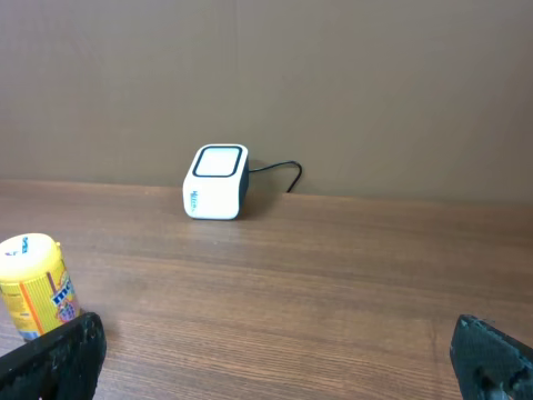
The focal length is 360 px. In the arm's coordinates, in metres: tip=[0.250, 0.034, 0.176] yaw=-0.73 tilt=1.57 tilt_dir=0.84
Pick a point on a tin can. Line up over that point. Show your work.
Tin can: at (23, 262)
Where the gripper would land: below the picture
Error right in the picture ≈ -0.229 m
Error up in the picture ≈ 0.191 m
Picture right, in the arm's axes = (cos(yaw), sin(yaw)) = (cos(-0.73), sin(-0.73)) = (0.745, -0.667)
Picture up, in the arm's axes = (-sin(yaw), cos(yaw)) = (0.667, 0.745)
Move = error right × picture right + error up × picture up = -0.229 × (0.745, -0.667) + 0.191 × (0.667, 0.745) = (-0.043, 0.295) m
Goal = tip + move = (0.250, 0.034) + (-0.043, 0.295) = (0.207, 0.329) m
Distance to move = √((-0.043)² + 0.295²) = 0.298 m
Lined up to begin with (within 0.02 m)? 0.298 ≥ 0.02, so no
